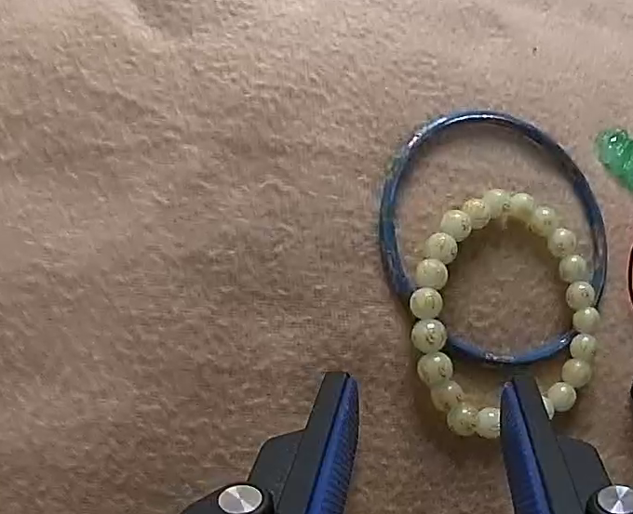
<question>Depth to point (505, 289), please. In mm, please.</question>
<answer>145 mm</answer>
<question>Say the depth of point (257, 223). In mm, please.</question>
<answer>134 mm</answer>
<question>Tell me the distance from the viewpoint to point (372, 489). In mm, please.</question>
<answer>125 mm</answer>
<question>Can you tell if point (45, 72) is more than 70 mm away from the camera? Yes or no?</question>
<answer>yes</answer>
<question>how far away is point (179, 329) from the camera in this shot
In mm, please.</question>
<answer>124 mm</answer>
